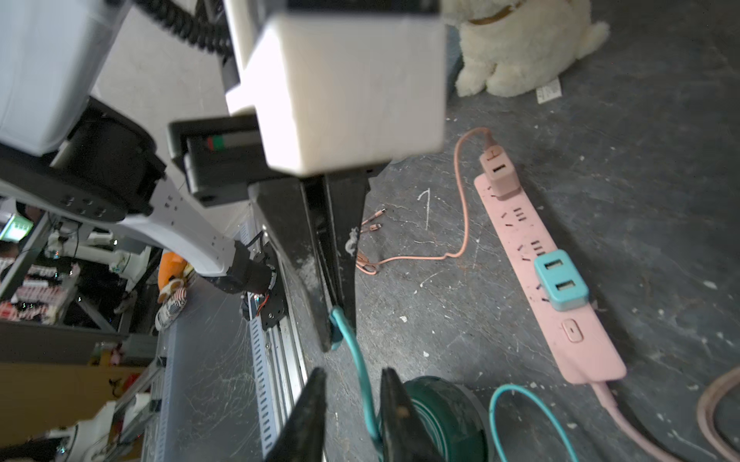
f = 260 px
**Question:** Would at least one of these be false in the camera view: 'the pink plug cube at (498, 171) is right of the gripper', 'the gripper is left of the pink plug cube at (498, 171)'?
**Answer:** No

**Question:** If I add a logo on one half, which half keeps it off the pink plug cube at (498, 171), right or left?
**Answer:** Left

